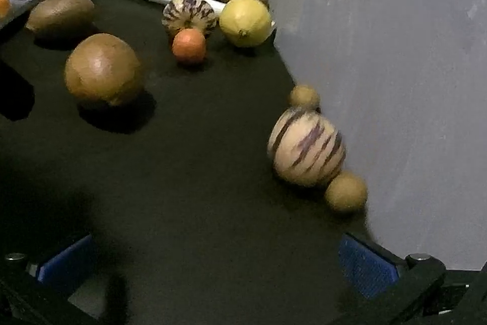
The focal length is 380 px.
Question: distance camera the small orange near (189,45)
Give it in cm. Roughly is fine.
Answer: The depth is 32 centimetres.

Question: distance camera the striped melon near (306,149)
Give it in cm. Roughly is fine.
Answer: The depth is 22 centimetres.

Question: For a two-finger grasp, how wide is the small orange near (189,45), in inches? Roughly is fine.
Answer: 1 inch or so.

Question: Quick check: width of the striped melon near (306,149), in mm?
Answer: 48 millimetres wide.

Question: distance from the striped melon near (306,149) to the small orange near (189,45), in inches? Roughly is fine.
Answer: Somewhere around 6 inches.

